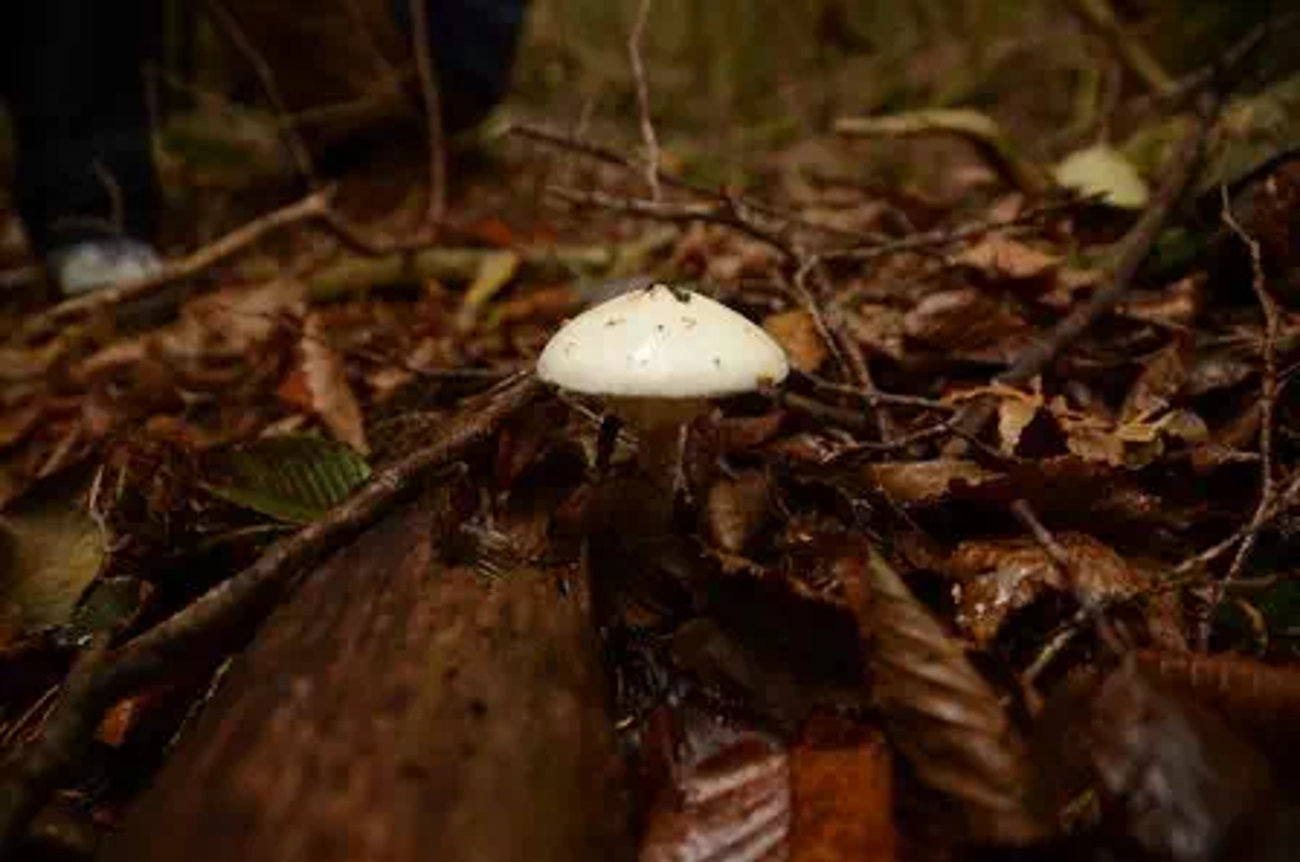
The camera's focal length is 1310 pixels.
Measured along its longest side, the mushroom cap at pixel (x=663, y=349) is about 2.1 inches.
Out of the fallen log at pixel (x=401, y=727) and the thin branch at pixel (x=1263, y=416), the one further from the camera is the thin branch.
